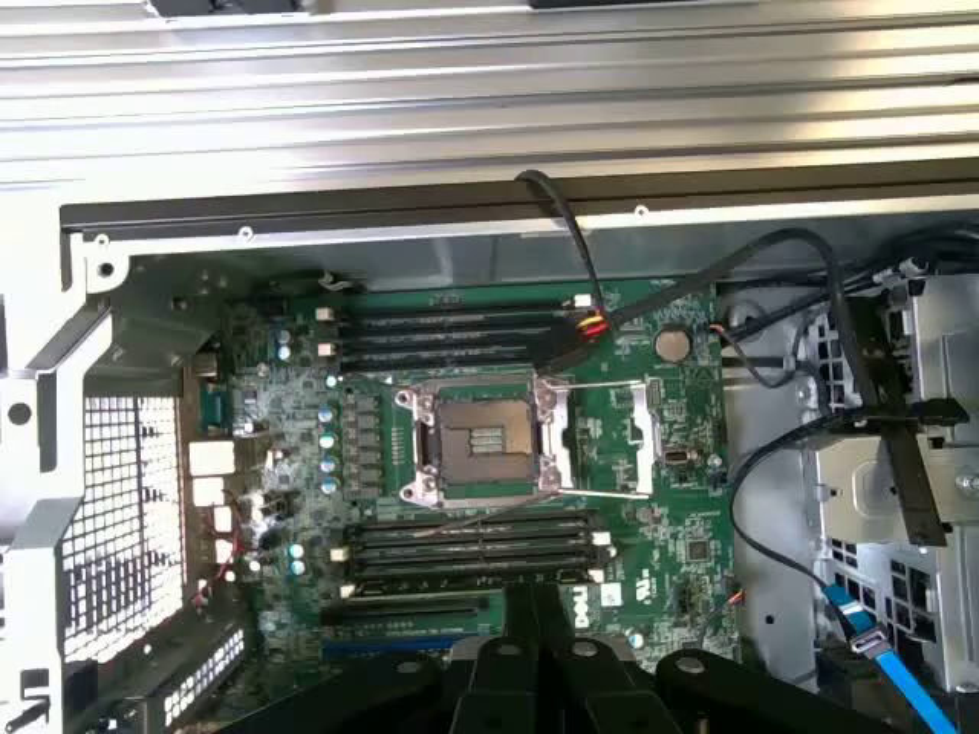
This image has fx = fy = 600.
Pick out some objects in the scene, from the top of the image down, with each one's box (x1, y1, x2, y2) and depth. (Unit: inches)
1. black power cable: [516, 170, 609, 320]; 8.2 in
2. green computer motherboard: [220, 283, 737, 670]; 13.9 in
3. black power cable: [728, 407, 916, 590]; 11.1 in
4. blue cable: [825, 584, 958, 734]; 9.8 in

